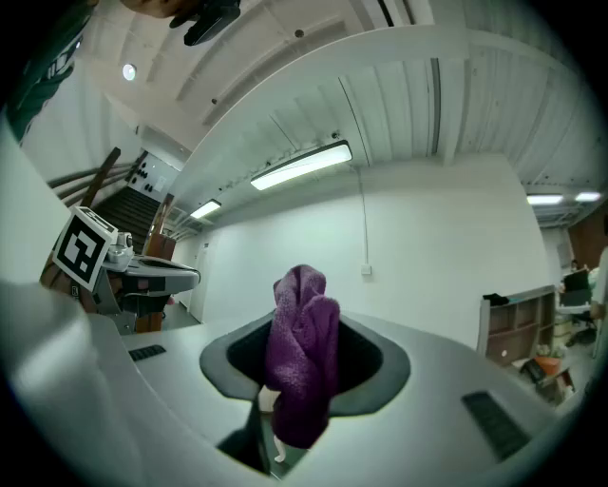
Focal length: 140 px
Prompt: Tell which is farther away: pixel (245, 138) or pixel (357, 167).
Response: Measured from the camera, the farther of pixel (245, 138) and pixel (357, 167) is pixel (357, 167).

Prompt: Distance of pixel (198, 290) from the lens?
Response: The depth at pixel (198, 290) is 2.70 meters.

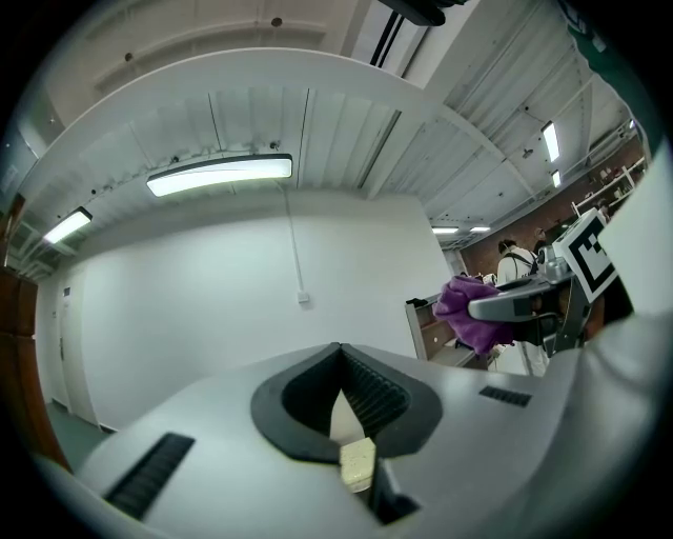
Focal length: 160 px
Prompt: Tell which is farther away: pixel (387, 298) or pixel (401, 222).
Response: Measured from the camera, the farther of pixel (387, 298) and pixel (401, 222) is pixel (401, 222).

Prompt: Distance of pixel (443, 346) from the lens?
Response: The depth at pixel (443, 346) is 1.41 meters.

